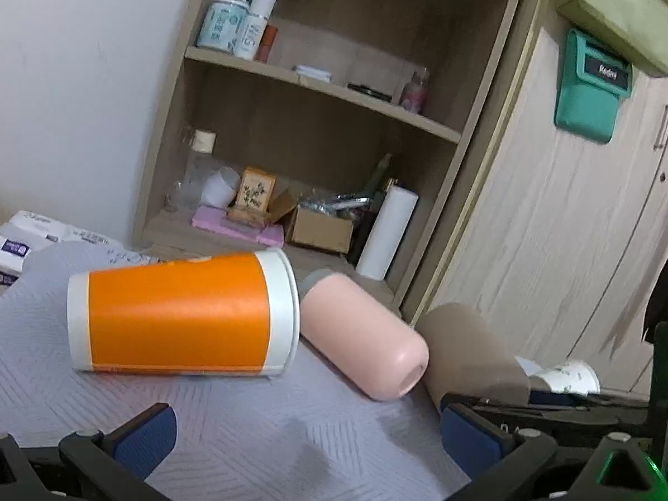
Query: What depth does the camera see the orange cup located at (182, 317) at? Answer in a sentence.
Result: The image puts the orange cup located at (182, 317) at a depth of 23.0 cm.
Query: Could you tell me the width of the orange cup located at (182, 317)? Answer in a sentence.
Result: The true width of the orange cup located at (182, 317) is 7.0 cm.
